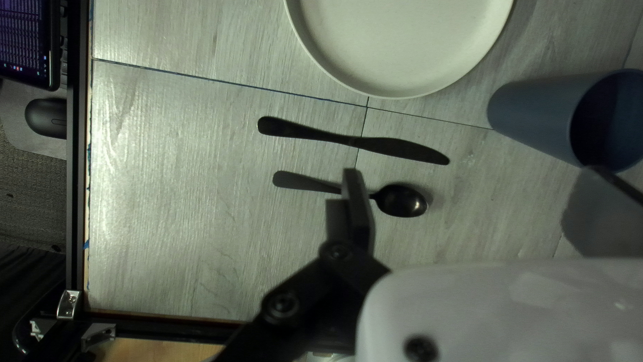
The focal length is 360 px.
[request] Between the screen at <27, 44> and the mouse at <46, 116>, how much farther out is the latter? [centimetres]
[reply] 46 cm.
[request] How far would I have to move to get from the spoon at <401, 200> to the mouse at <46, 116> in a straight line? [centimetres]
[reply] 83 cm.
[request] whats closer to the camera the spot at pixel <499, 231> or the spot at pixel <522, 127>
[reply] The spot at pixel <522, 127>.
